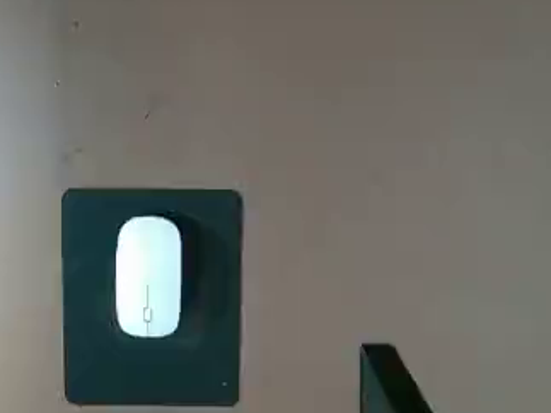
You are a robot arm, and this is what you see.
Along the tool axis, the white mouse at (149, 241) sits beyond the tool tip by 40.8 cm.
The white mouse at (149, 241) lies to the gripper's left.
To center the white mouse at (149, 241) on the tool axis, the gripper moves 4.3 cm left and 10.1 cm down.
